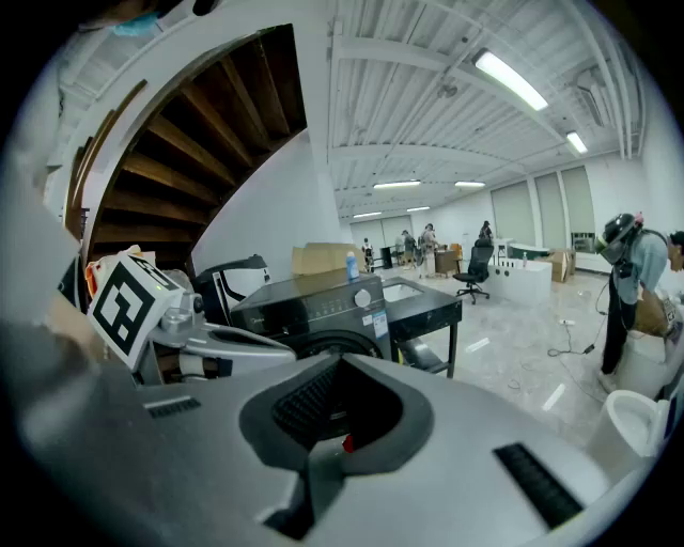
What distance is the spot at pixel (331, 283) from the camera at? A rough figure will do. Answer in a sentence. From the viewpoint of this photo, the spot at pixel (331, 283) is 62 centimetres away.
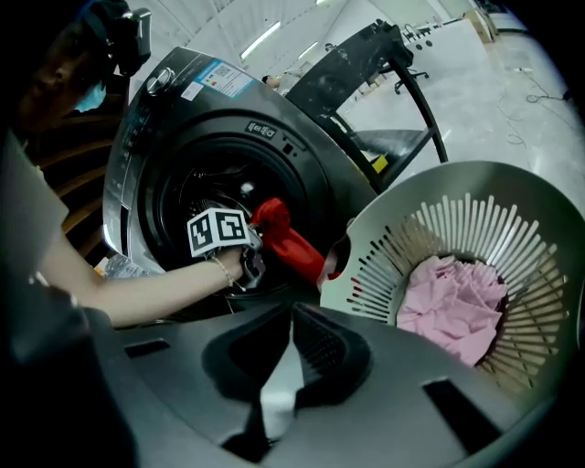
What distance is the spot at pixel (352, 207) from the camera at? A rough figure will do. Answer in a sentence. From the viewpoint of this photo, the spot at pixel (352, 207) is 36 centimetres away.
